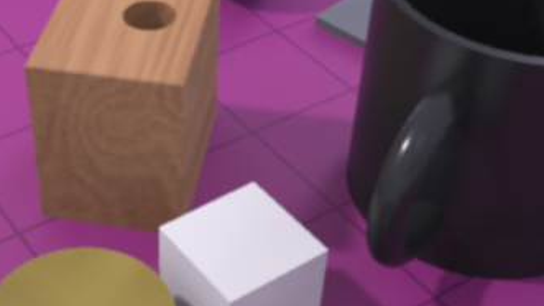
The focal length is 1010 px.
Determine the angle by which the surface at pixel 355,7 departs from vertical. 90°.
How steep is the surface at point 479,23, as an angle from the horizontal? 90°.
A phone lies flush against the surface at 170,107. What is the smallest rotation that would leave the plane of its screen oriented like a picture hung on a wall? 0°.
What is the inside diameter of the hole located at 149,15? 1.6 centimeters.
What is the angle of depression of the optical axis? 41°.
